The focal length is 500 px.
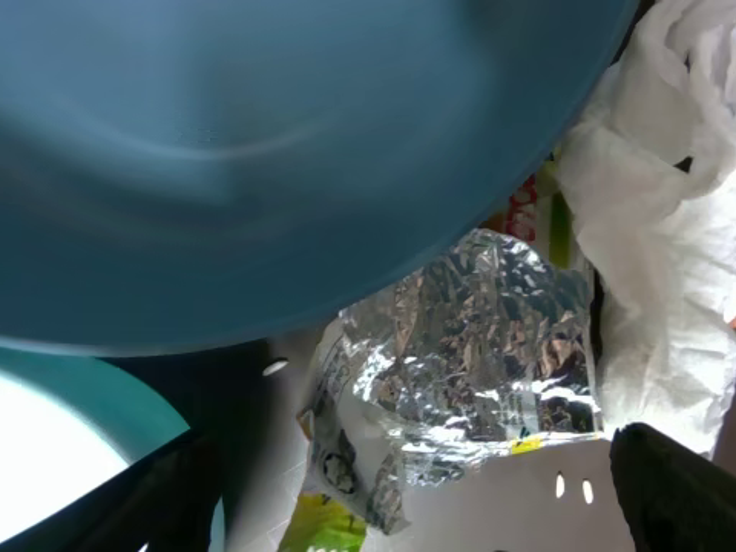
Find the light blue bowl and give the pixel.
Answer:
(16, 446)

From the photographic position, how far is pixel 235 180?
0.454 ft

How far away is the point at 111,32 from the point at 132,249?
5.8 centimetres

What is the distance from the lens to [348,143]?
0.444 ft

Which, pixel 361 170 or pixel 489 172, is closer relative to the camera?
pixel 489 172

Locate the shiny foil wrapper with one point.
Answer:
(460, 368)

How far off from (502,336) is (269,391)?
0.224 feet

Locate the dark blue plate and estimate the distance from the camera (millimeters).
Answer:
(232, 154), 138 millimeters

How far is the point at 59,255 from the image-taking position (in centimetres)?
12.4

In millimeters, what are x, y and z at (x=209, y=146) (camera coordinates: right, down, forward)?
(-42, -35, 139)

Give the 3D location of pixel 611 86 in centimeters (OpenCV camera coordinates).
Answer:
(5.5, -4.3, 10.8)

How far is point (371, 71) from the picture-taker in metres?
0.134

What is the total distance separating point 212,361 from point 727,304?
0.455ft

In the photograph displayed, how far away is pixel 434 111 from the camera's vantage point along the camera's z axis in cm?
12.6

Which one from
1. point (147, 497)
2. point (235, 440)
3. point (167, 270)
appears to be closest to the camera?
point (147, 497)

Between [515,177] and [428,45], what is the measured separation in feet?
0.195

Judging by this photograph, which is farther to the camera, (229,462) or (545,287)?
(229,462)

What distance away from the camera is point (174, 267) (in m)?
0.124

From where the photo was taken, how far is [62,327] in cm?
10.3

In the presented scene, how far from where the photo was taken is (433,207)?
104 millimetres
